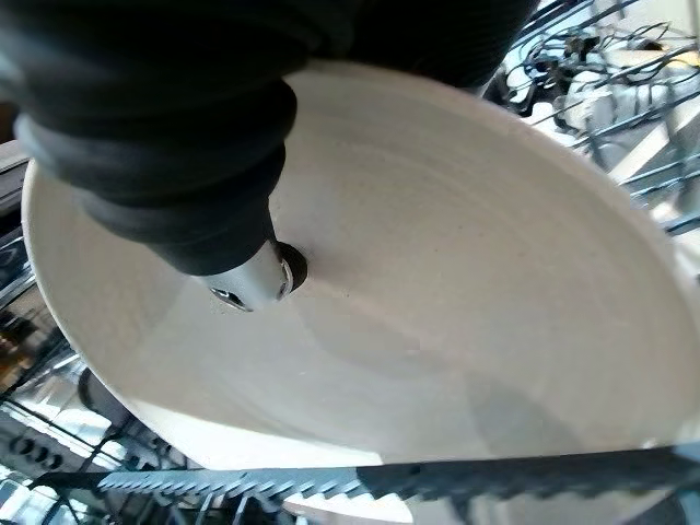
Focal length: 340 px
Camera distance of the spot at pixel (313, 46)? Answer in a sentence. The z-distance from the camera to the spot at pixel (313, 46) is 6.0 centimetres.
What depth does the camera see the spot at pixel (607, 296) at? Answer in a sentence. Measured from the camera, the spot at pixel (607, 296) is 11.6 centimetres away.
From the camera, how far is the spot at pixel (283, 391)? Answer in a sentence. As far as I can tell, the spot at pixel (283, 391) is 19.6 centimetres from the camera.
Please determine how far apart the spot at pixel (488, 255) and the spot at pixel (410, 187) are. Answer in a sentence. The spot at pixel (488, 255) and the spot at pixel (410, 187) are 4.2 centimetres apart.
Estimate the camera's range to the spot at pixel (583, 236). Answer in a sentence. The spot at pixel (583, 236) sits 9.5 centimetres from the camera.
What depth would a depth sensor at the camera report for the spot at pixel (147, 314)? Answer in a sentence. The camera's distance to the spot at pixel (147, 314) comes out to 17.6 centimetres.
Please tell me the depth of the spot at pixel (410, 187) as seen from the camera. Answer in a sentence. The z-distance from the camera to the spot at pixel (410, 187) is 12.4 centimetres.
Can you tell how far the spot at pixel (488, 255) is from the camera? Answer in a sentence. From the viewpoint of this photo, the spot at pixel (488, 255) is 13.6 centimetres away.
